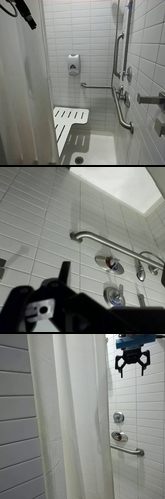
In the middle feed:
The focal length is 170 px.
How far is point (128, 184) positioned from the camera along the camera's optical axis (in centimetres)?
157.5

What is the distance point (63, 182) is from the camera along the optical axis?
1.319 metres

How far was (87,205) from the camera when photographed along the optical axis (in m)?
1.290

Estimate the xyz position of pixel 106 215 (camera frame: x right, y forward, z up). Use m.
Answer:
(0.195, 1.360, 0.280)

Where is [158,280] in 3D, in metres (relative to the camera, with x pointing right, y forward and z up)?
(0.535, 1.172, -0.221)

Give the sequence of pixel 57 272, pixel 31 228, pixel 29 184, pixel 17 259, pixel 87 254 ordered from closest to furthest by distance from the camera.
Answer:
pixel 17 259, pixel 57 272, pixel 31 228, pixel 87 254, pixel 29 184

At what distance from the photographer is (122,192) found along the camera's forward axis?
163.6cm

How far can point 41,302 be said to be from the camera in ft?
0.359

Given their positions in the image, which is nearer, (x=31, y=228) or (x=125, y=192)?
(x=31, y=228)

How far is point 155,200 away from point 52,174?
1.053 meters

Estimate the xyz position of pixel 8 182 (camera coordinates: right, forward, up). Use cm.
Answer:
(-41.7, 96.4, 37.8)

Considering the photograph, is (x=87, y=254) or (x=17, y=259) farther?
(x=87, y=254)

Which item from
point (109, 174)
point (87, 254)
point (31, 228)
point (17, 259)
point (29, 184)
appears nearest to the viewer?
point (17, 259)

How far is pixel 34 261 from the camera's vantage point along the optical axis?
2.393 feet

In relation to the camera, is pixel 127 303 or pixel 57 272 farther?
pixel 127 303

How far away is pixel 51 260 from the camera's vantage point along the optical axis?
2.561 feet

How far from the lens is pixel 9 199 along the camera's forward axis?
888mm

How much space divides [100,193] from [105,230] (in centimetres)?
52.1

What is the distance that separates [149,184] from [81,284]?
1.277m

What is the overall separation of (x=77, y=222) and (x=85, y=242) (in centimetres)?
16.0

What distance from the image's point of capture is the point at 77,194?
1.315 m

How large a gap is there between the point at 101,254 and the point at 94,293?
28.0 cm

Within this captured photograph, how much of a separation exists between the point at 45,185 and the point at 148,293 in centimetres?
97.1
